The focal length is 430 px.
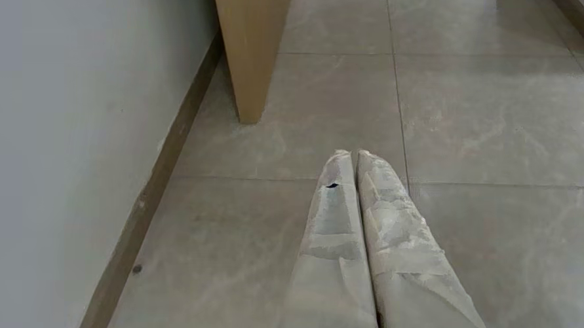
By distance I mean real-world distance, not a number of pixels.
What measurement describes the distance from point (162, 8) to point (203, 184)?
44.3cm

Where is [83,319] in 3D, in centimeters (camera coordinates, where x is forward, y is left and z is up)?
(75.9, 36.6, -27.4)

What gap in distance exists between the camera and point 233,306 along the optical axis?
2.717ft

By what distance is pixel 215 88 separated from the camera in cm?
138.8

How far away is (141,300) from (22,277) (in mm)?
271

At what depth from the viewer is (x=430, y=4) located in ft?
5.730

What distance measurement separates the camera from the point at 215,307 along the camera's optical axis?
0.829 m

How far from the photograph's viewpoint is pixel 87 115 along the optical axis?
2.532ft

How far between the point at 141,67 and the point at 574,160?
107.5 centimetres

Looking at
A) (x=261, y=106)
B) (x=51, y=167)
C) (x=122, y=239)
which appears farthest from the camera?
(x=261, y=106)

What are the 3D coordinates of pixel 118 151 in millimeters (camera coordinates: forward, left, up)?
(881, 347, 24)

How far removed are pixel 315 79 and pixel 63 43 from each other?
816 mm

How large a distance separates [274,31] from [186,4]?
31.3 cm

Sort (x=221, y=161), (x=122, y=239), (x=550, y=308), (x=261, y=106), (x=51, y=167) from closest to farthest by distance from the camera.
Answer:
(x=51, y=167), (x=550, y=308), (x=122, y=239), (x=221, y=161), (x=261, y=106)

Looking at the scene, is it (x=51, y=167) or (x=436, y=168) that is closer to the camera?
(x=51, y=167)

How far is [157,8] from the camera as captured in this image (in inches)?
41.67

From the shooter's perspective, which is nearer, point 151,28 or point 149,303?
point 149,303

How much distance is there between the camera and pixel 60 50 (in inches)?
27.49

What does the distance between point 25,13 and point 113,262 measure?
0.461 meters

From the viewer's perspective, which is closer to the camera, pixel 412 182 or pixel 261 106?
pixel 412 182

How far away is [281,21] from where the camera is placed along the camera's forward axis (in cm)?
160.3

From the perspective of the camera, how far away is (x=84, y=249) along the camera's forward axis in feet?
2.505

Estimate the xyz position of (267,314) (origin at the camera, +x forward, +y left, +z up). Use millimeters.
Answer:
(807, 46, -288)
